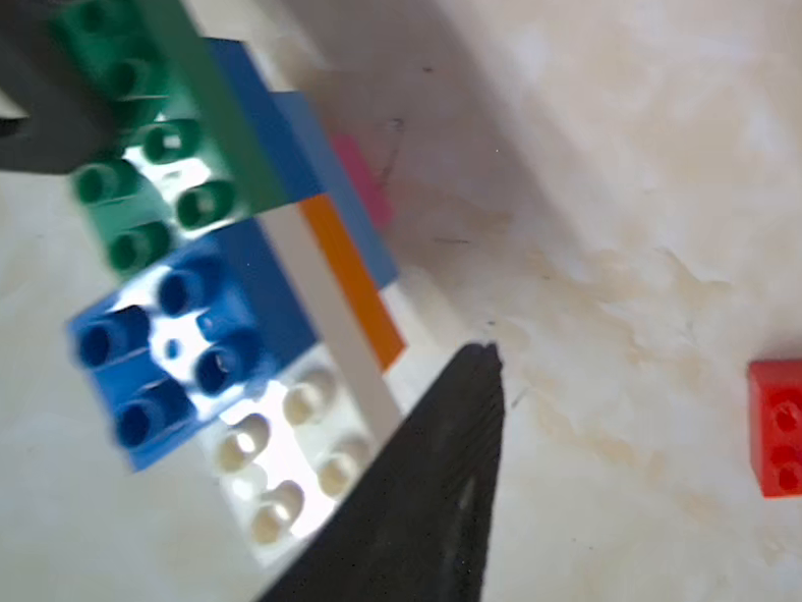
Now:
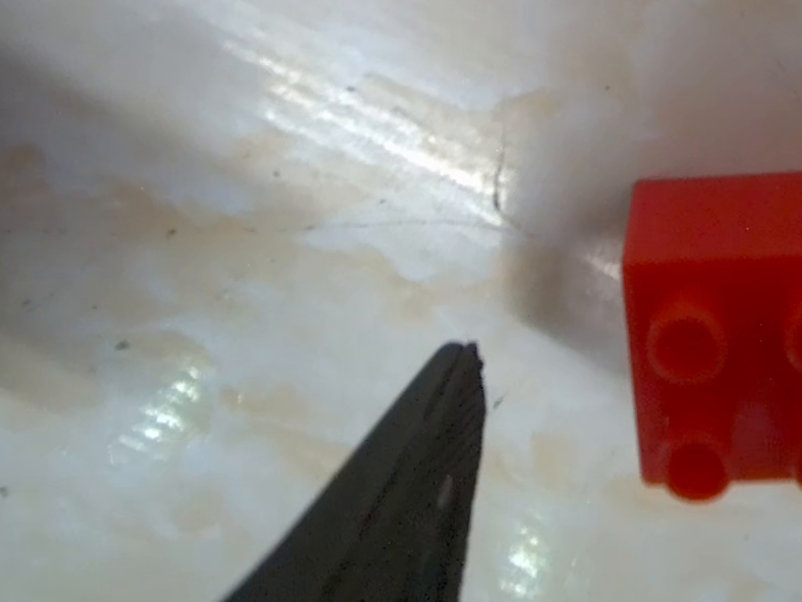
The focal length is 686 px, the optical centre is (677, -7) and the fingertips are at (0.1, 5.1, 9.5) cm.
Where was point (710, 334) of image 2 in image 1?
[794, 418]
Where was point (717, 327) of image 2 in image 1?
[797, 416]
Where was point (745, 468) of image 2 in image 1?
out of view
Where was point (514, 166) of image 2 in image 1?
[703, 313]
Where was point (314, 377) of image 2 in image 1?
[571, 375]
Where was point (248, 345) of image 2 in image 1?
[550, 347]
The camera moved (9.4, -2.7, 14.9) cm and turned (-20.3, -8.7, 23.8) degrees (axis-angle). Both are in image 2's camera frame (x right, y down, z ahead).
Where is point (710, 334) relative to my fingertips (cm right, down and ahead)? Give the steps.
In image 1: (794, 418)
Lens distortion: small, but non-square pixels can throw off triangulation
Estimated depth ~ 8.3 cm
Right of the camera ~ 0.4 cm
Down from the camera ~ 3.9 cm
From the fingertips = (right, down, depth) - fingertips = (0.4, 3.9, 8.3) - (0.1, 5.1, 9.5) = (0.3, -1.2, -1.2) cm
Would closing now pinch that exact spot? maybe
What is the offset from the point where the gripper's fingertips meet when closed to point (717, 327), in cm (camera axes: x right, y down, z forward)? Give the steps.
In image 1: (797, 416)
Lens distortion: small, but non-square pixels can throw off triangulation
Estimated depth ~ 8.3 cm
Right of the camera ~ 0.5 cm
Down from the camera ~ 3.8 cm
From the fingertips = (right, down, depth) - fingertips = (0.5, 3.8, 8.3) - (0.1, 5.1, 9.5) = (0.4, -1.3, -1.2) cm
Would closing now pinch that exact spot? maybe
